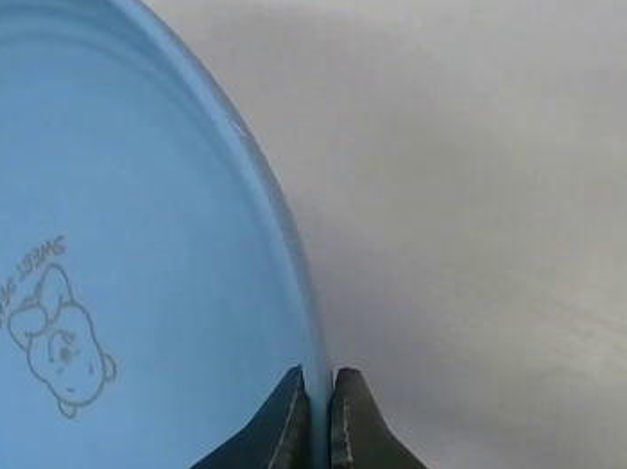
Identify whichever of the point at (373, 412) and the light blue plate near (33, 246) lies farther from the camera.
That's the light blue plate near (33, 246).
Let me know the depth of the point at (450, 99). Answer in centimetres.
That's 29.7 cm.
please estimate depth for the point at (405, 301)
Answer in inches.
It's roughly 11.2 in from the lens.
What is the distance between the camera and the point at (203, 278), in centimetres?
16.8 cm, roughly.
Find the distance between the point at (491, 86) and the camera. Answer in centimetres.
About 29.2 cm.
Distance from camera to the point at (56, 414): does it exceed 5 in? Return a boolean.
True
